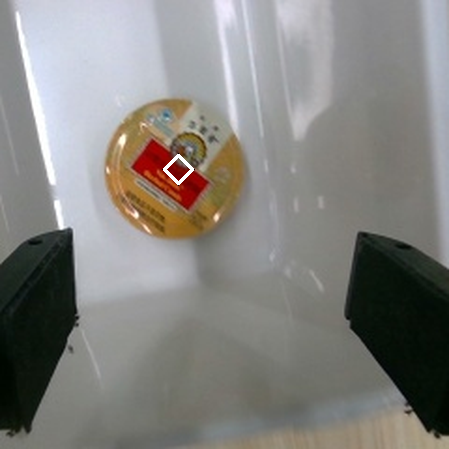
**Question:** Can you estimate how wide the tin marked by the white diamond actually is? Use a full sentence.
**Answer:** The width across the tin marked by the white diamond works out to 6.9 cm.

